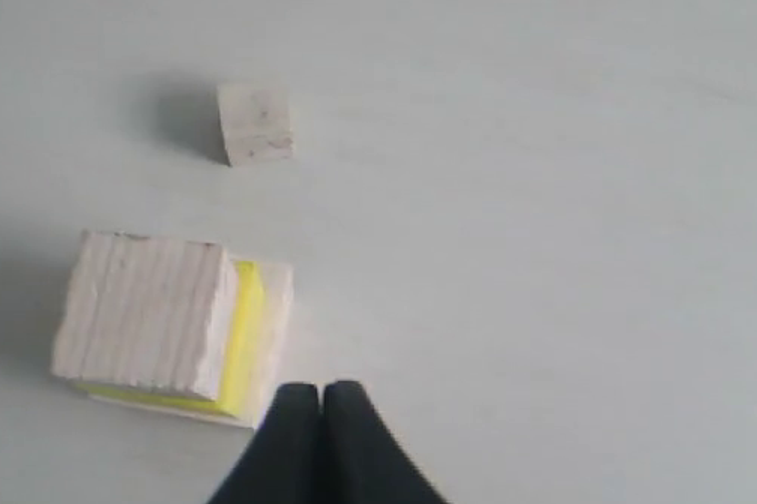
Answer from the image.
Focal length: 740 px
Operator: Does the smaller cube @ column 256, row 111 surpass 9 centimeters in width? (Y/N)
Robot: N
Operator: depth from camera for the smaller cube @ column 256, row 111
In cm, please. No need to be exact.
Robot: 42
